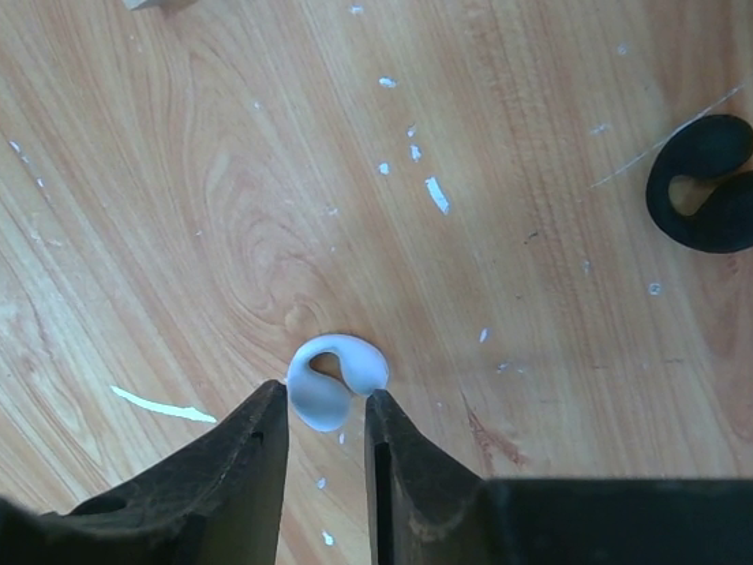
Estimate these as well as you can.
my fingertips and the black earbud: how far apart? (in centimetres) Digits only.
=> 9.9
